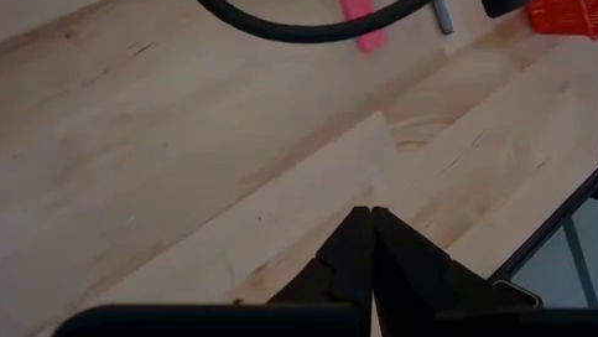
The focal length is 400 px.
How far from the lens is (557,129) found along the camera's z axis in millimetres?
382

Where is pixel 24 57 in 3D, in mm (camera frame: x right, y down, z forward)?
(-140, -57, 216)

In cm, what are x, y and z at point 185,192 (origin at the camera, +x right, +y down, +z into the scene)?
(-6.9, 1.5, 25.3)

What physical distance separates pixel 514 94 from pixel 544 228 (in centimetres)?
14.4

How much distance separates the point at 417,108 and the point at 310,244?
137 mm

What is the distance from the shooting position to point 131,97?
0.24 metres

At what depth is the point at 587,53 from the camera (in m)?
0.39

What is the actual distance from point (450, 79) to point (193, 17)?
0.20 m

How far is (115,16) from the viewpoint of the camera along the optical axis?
229 millimetres

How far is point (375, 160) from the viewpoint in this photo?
0.996 feet

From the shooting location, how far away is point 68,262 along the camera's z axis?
0.768ft

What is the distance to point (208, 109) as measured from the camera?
0.25m

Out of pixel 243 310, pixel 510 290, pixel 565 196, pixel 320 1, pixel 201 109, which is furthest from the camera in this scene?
pixel 565 196

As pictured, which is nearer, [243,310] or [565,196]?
[243,310]

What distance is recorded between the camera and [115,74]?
0.23 meters

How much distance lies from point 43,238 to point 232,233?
0.10m

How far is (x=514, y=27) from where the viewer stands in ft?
1.14

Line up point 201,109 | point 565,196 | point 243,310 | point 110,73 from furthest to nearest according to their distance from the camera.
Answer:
point 565,196 > point 201,109 > point 110,73 > point 243,310

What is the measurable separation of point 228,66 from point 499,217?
0.28 meters

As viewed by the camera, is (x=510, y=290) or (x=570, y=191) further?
(x=570, y=191)

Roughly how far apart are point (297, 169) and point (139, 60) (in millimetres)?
118

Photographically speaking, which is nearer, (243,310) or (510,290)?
(243,310)

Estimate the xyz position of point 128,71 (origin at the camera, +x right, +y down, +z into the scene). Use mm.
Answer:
(-96, -55, 235)
